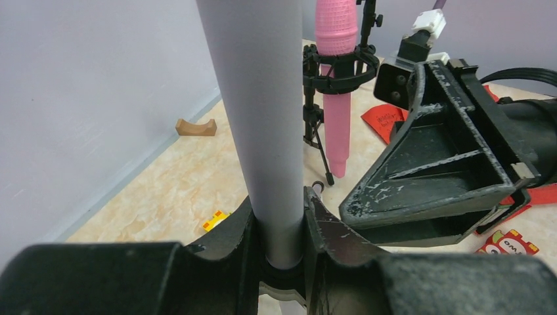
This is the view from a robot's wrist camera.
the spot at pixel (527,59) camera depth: 0.613 metres
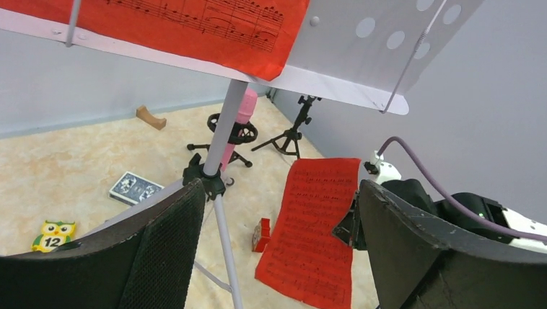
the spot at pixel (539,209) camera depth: 0.654 metres
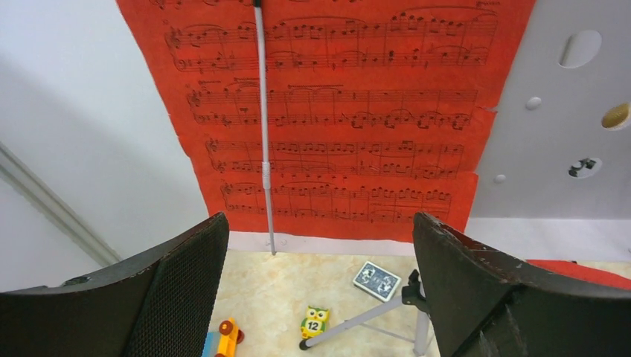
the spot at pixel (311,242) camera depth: 0.271 metres
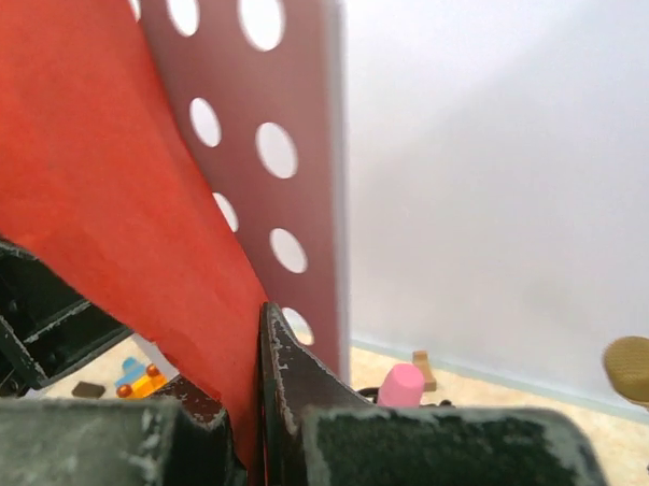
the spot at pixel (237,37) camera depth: 0.139 metres
